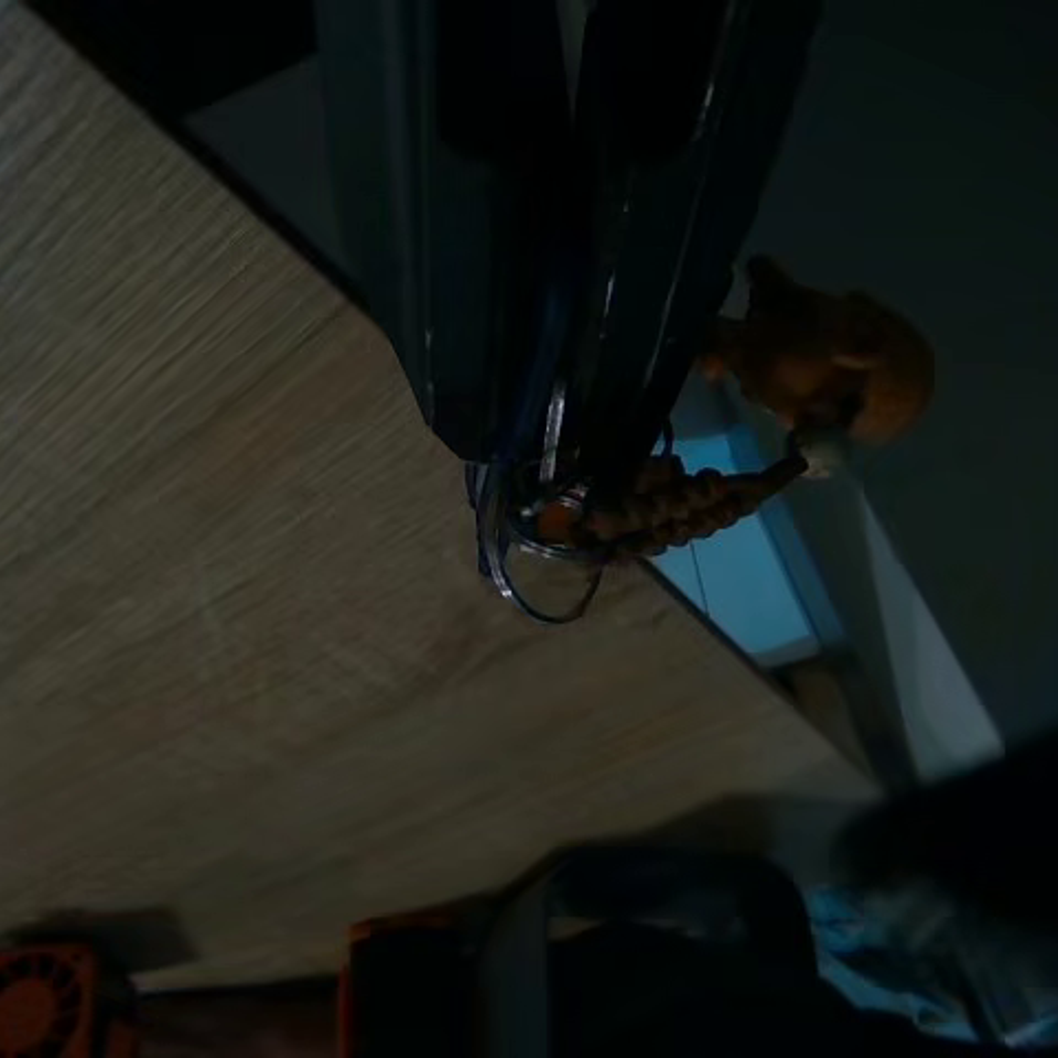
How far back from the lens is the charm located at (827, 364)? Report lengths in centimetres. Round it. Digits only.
9
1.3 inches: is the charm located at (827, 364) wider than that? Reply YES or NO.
NO.
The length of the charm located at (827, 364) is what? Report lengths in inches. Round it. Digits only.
1
